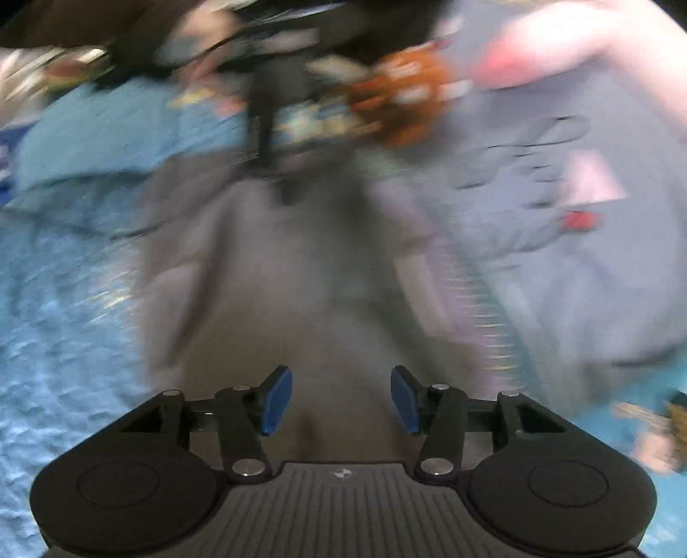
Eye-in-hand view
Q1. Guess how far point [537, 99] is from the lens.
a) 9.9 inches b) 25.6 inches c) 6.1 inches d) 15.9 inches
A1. d) 15.9 inches

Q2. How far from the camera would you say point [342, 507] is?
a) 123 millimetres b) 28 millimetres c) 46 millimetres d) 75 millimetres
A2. c) 46 millimetres

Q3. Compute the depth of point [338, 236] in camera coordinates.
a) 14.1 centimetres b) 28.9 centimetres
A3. b) 28.9 centimetres

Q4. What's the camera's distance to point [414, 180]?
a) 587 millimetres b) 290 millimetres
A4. a) 587 millimetres

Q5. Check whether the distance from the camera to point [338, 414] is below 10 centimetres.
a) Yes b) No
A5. b) No

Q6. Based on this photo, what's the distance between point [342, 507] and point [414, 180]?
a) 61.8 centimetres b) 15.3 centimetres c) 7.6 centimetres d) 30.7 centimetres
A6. a) 61.8 centimetres

